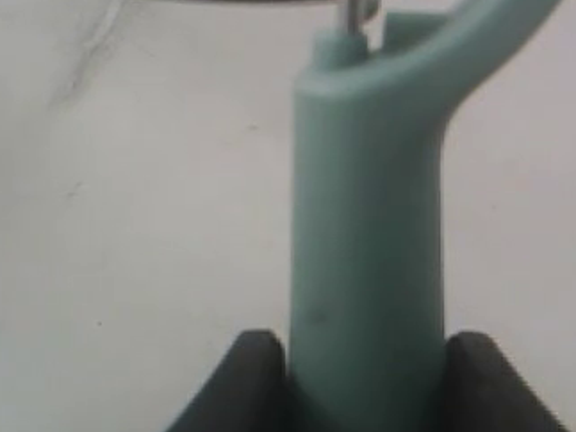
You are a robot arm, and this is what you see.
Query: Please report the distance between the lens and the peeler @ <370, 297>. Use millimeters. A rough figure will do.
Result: ~106 mm
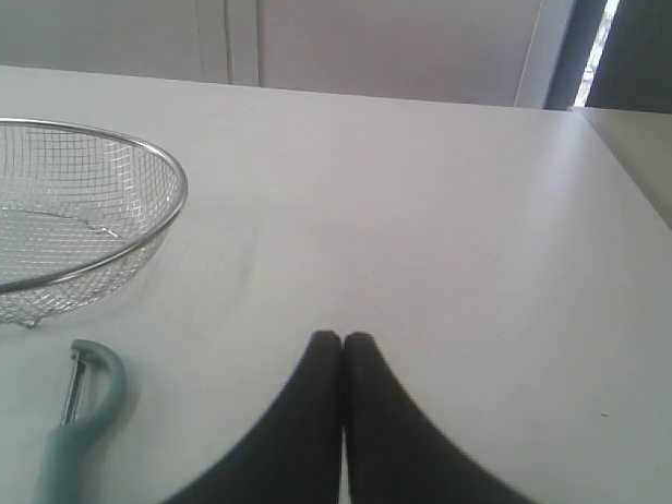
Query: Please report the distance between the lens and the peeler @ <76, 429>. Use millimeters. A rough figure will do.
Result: ~282 mm
